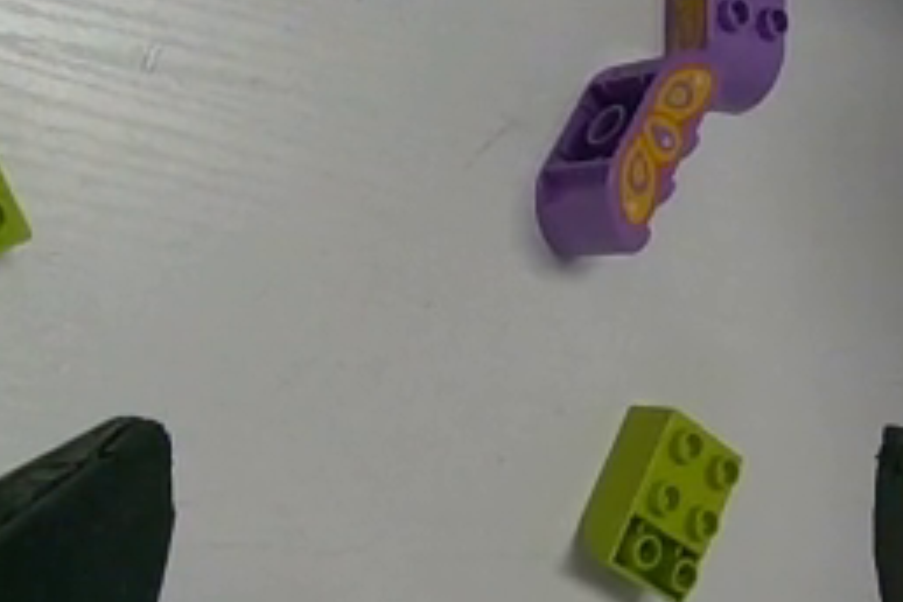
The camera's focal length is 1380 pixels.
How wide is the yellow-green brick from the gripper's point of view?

37 mm

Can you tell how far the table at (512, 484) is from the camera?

373 mm

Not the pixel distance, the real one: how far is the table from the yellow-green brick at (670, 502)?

45 mm

